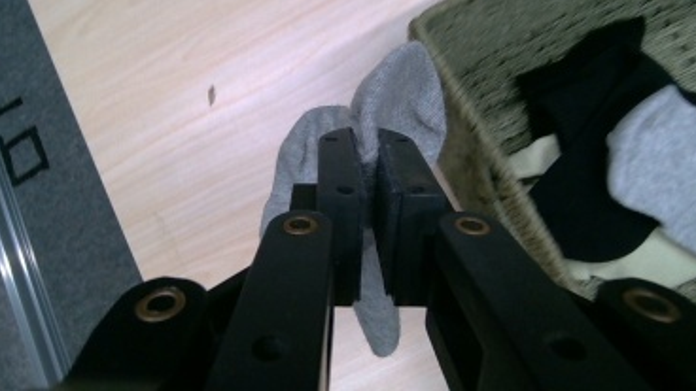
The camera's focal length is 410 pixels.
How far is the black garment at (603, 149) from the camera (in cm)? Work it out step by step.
Physical size ≈ 15.2 cm
Endpoints: (590, 35), (616, 257)
Size in pixels = √((616 - 590)² + (257 - 35)²) = 224 px
Depth = focal length × physical size / size in pixels = 410 × 15.2 / 224 = 27.8 cm
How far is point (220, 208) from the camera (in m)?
0.32
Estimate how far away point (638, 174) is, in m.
0.24
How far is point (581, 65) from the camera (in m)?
0.28
